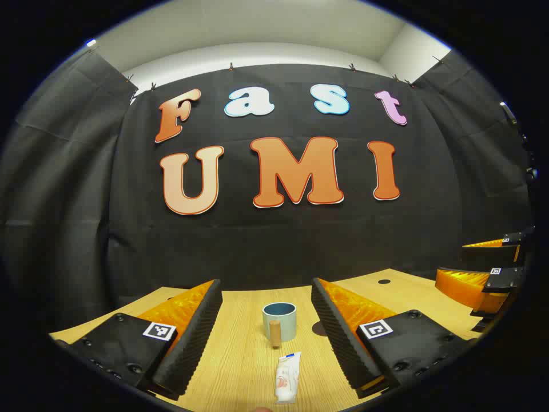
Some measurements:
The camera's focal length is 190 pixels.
### What's the straight distance from point [190, 339] over to point [178, 268], in inches? Leave out the unit.
30.2

### Say how far point [336, 179] is from point [167, 253]. Report lengths in inches. Leave out the unit.
32.1

### Could you estimate how far point [336, 179] is from the camera, in inches? Leave out the unit.
29.0

### Give me the range from the camera to point [251, 95]. Report lengths in inches. Leave out the unit.
29.2

